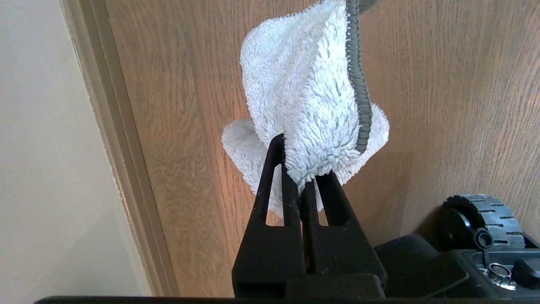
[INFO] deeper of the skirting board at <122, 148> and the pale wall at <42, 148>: the skirting board
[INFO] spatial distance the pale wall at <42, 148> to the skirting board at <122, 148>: 13.2 centimeters
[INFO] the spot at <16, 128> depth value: 28.0 centimeters
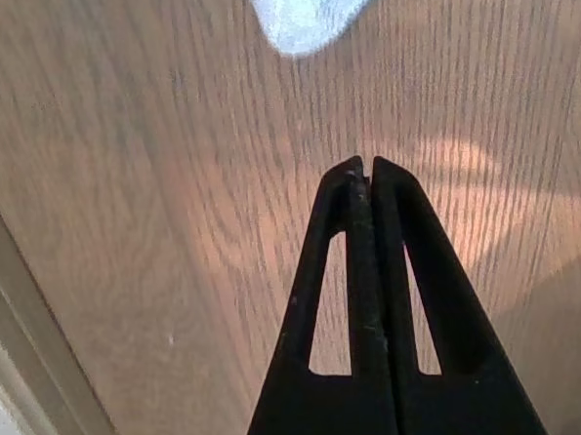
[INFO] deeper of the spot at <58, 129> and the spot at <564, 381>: the spot at <564, 381>
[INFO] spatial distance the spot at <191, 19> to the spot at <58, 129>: 11.3 centimeters
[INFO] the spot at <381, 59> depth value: 35.2 centimeters
